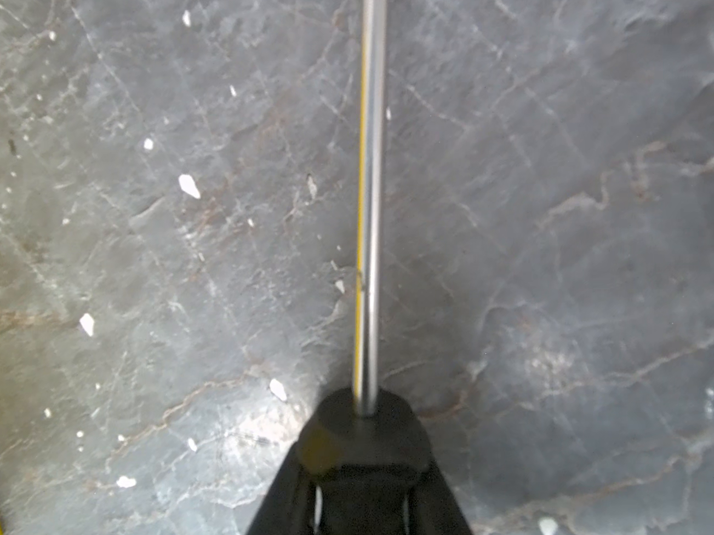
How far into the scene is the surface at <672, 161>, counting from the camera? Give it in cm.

Approximately 8 cm.

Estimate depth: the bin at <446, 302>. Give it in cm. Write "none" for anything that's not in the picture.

none

